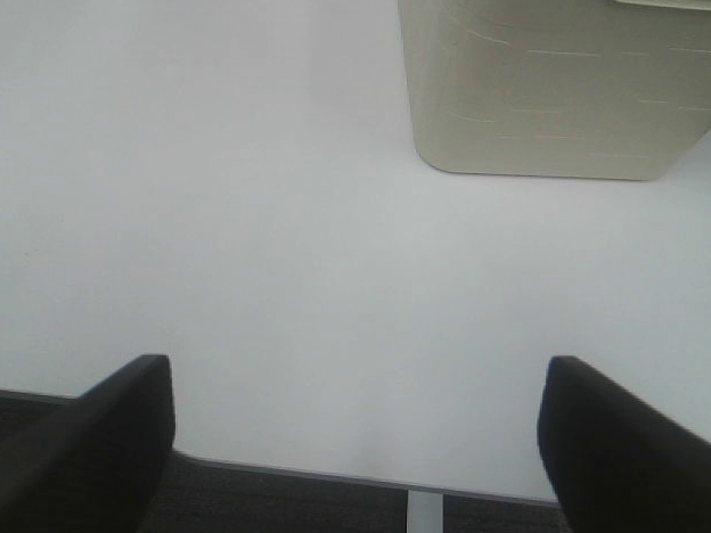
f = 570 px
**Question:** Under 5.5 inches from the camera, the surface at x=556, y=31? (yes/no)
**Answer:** No

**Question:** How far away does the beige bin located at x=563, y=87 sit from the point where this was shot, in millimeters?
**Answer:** 362 millimeters from the camera.

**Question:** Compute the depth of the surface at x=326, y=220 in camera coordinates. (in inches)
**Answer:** The camera is 16.7 inches from the surface at x=326, y=220.

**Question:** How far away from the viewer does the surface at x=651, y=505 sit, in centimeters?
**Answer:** I'd estimate 8.3 centimeters.

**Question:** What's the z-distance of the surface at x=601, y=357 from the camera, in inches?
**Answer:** It's 14.9 inches away.

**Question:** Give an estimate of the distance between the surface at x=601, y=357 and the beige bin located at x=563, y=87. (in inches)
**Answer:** 7.0 inches or so.

